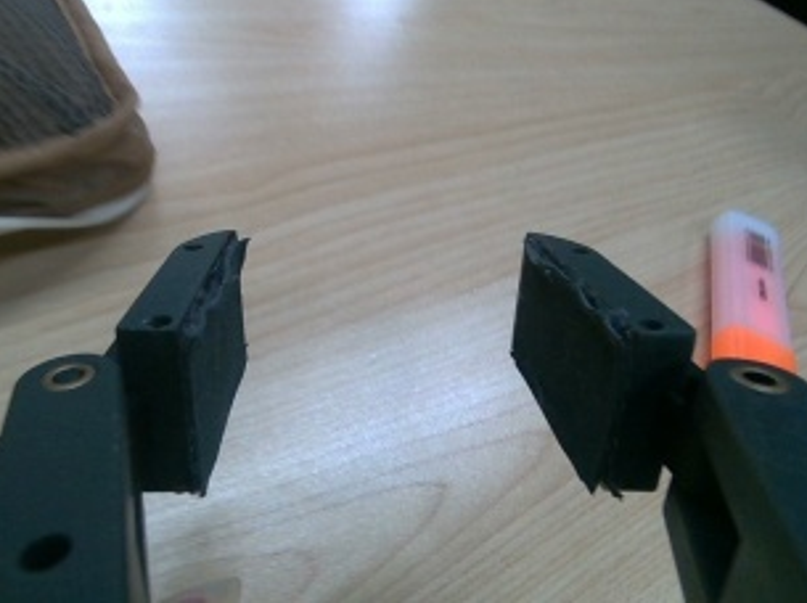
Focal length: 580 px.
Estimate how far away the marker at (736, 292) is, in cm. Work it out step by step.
Physical size ≈ 2.6 cm
Edge pixels: (710, 292), (784, 292)
Size in the image = 784 − 710 = 74 px
Distance = focal length × physical size / size in the image = 580 × 2.6 / 74 = 20.4 cm
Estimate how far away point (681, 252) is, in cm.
24.5
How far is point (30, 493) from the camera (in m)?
0.054
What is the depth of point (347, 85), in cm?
27.3
